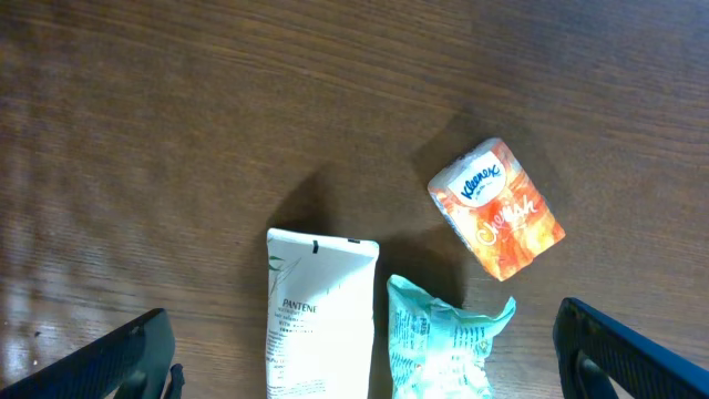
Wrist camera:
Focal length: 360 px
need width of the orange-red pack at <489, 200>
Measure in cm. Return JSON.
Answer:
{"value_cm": 5.3}
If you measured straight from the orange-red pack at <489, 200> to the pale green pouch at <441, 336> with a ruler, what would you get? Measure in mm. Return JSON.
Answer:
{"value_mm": 85}
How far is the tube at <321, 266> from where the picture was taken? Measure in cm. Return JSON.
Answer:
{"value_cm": 20.4}
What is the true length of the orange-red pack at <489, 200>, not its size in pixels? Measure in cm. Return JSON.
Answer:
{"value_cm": 7.7}
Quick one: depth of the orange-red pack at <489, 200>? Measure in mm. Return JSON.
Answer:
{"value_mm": 216}
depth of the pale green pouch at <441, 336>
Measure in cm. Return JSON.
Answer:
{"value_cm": 20.4}
